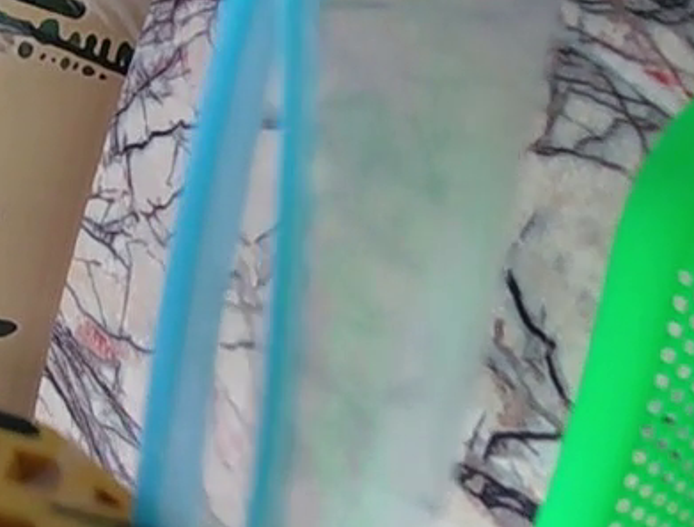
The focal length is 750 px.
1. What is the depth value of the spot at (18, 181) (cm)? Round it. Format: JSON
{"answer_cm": 57}
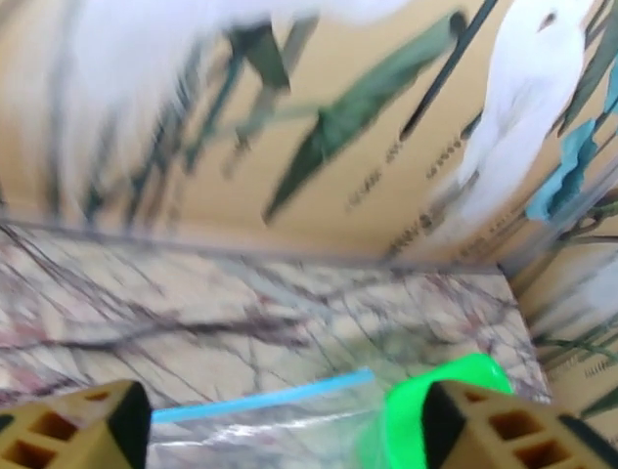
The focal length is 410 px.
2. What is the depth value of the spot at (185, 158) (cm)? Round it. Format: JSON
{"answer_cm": 42}
